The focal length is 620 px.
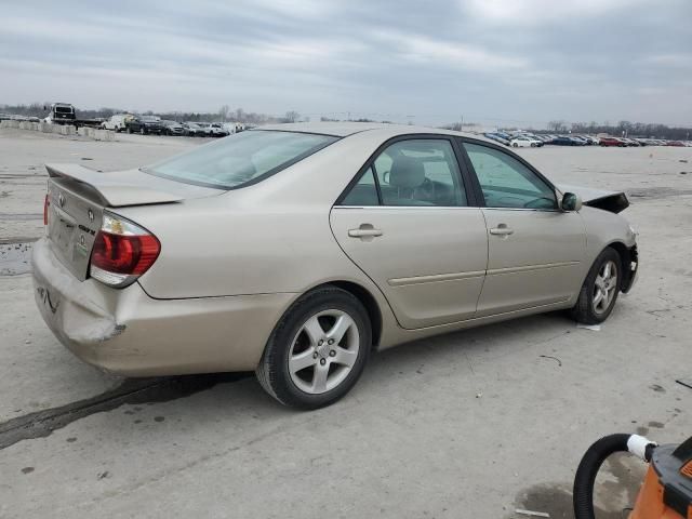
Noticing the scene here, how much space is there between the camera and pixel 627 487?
2.88 m

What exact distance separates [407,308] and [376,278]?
35 centimetres

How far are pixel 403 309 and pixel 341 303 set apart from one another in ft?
1.65

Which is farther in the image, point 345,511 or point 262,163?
point 262,163

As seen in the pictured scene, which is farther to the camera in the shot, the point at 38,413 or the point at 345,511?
the point at 38,413

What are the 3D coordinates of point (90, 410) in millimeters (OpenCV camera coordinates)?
(-1348, 795, 3279)

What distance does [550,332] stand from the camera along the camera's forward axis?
16.3ft

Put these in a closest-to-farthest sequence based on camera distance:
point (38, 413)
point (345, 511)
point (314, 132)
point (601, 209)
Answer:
1. point (345, 511)
2. point (38, 413)
3. point (314, 132)
4. point (601, 209)

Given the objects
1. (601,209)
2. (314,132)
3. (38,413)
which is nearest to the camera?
(38,413)

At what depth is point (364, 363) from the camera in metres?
3.58

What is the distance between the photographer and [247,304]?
300 cm

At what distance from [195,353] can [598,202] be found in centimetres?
378

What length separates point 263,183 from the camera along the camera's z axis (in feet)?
10.6

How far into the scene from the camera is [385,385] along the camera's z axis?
12.6 feet

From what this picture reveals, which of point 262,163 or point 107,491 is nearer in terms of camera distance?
point 107,491

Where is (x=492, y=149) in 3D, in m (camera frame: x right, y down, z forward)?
(1.04, -0.78, 4.42)

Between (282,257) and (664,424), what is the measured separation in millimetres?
2342

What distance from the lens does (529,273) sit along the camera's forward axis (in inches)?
173

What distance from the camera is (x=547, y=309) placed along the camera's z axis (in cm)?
480

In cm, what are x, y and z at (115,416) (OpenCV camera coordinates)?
(-120, 82, 323)

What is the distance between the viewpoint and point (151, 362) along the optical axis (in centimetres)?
284

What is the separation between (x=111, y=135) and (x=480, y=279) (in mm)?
41120

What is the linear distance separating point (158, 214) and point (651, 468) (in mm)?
2188
